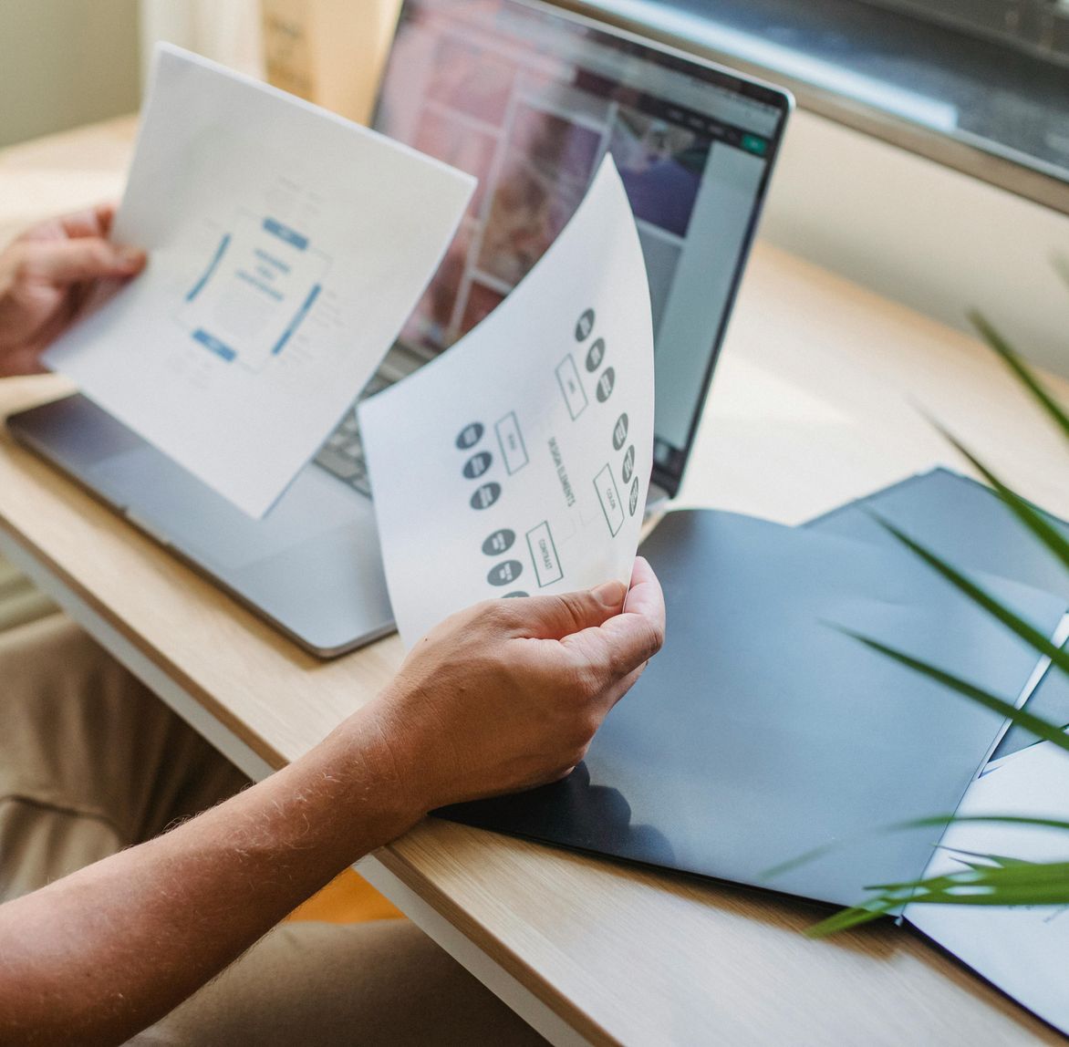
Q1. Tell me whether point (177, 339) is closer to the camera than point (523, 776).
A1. No

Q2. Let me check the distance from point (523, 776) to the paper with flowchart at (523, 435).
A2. Approx. 20.0 centimeters

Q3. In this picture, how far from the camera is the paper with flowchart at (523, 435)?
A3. Approx. 100.8 centimeters

